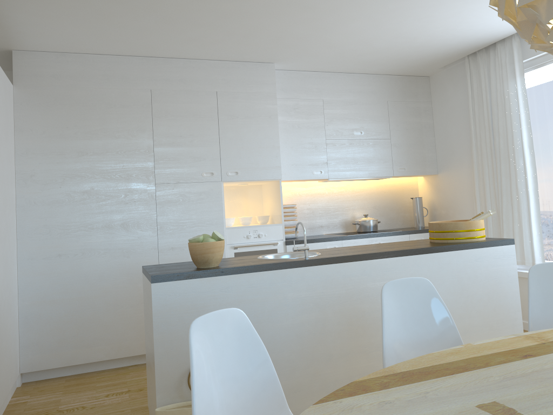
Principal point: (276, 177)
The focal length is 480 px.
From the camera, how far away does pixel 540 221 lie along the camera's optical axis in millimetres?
4201

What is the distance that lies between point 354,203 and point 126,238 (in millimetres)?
2637

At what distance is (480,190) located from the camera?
4.82m

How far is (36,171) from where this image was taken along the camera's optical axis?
3.92m

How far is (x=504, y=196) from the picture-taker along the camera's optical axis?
4.47 m

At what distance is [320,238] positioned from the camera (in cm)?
472

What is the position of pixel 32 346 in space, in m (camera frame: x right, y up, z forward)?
(-1.94, -1.34, 3.80)

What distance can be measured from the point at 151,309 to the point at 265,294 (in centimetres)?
61

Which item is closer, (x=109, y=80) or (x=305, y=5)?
(x=305, y=5)

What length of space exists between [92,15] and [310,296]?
8.06 ft

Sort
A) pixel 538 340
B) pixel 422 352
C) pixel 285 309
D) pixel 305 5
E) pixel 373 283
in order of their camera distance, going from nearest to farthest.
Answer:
pixel 538 340, pixel 422 352, pixel 285 309, pixel 373 283, pixel 305 5

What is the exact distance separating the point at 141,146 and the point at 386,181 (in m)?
2.95

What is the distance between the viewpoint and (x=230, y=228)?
4.45 m

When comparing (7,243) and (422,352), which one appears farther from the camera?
(7,243)

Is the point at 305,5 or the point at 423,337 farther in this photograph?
the point at 305,5

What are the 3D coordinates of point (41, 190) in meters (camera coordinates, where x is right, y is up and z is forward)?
(-1.93, -0.11, 3.92)

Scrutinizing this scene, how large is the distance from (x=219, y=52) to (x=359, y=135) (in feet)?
5.94

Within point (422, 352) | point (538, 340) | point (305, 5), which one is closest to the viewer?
point (538, 340)

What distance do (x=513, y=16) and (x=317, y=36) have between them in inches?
107

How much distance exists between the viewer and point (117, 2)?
3.22 metres

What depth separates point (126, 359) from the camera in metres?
4.11

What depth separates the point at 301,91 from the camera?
16.5ft

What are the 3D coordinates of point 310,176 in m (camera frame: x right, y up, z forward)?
(0.35, 0.00, 4.97)
